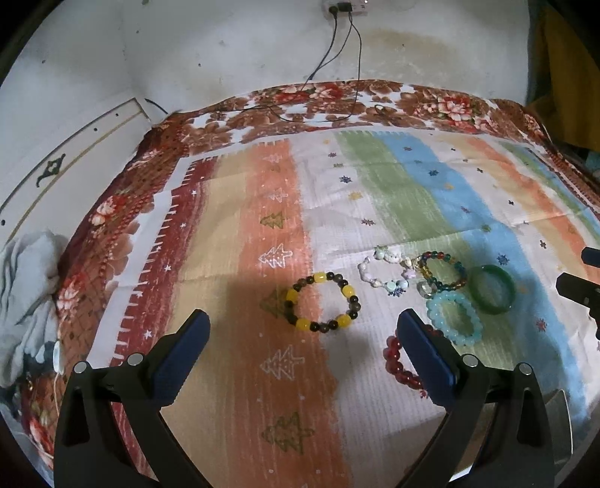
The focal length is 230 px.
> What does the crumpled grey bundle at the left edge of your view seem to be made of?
Fabric
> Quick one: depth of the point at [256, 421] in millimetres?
156 mm.
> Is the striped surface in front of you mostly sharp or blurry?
Sharp
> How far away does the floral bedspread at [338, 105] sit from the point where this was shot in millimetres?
703 mm.
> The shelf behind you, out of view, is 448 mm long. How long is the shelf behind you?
The shelf behind you is 448 mm long.
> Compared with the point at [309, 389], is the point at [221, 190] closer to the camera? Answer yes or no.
No.
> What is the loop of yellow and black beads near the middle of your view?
It is a beaded bracelet.
